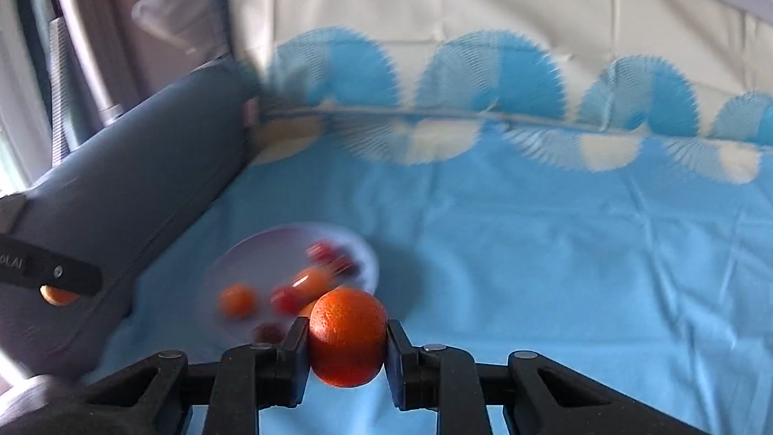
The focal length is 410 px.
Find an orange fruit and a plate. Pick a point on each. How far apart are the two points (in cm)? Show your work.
Orange fruit: pixel (347, 321), depth ≈ 12.7 cm
Plate: pixel (265, 262), depth ≈ 50.8 cm
Offset in the image plane ≈ 10.5 cm
Depth offset = 50.8 - 12.7 = 38.1 cm
Straight-line distance = sqrt(offset in the image plane^2 + depth offset^2) = sqrt(10.5^2 + 38.1^2) = 39.5 cm
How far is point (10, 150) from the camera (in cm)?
91.4
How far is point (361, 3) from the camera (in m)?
0.660
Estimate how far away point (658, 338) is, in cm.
32.7
